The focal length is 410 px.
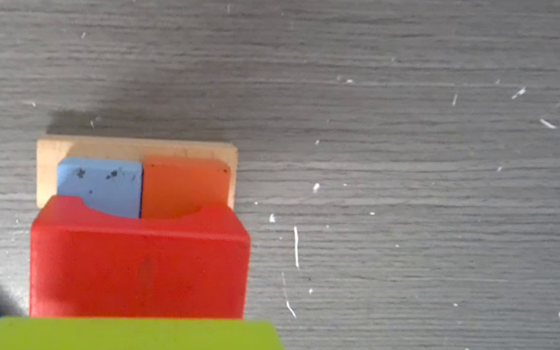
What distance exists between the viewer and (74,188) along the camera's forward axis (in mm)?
123

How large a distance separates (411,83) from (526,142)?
53 millimetres

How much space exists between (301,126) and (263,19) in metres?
0.041

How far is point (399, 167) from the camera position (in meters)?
0.188

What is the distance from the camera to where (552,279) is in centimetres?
22.0

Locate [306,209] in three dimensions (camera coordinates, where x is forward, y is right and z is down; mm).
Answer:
(181, 8, 13)

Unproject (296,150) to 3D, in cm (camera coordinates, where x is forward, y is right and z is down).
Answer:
(17.3, 0.4, -0.9)

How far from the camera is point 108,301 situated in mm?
107

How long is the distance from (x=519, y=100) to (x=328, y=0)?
0.085 meters

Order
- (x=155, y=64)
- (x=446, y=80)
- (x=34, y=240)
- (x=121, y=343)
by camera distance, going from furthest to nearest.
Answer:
(x=446, y=80) > (x=155, y=64) > (x=34, y=240) > (x=121, y=343)

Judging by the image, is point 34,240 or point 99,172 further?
point 99,172

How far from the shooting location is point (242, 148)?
167 mm

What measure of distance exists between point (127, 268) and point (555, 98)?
0.584 feet

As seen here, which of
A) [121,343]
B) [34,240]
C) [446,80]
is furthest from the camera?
[446,80]

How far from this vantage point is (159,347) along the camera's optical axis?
0.250ft

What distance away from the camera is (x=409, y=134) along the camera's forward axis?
186mm

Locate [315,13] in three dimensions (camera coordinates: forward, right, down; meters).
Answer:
(0.164, 0.011, -0.057)

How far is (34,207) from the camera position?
146 mm

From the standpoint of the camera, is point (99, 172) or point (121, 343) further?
point (99, 172)

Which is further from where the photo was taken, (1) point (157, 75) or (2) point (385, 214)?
(2) point (385, 214)

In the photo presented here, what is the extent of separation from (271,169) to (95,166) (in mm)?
72

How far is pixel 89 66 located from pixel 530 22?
168 millimetres

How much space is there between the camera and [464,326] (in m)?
0.214
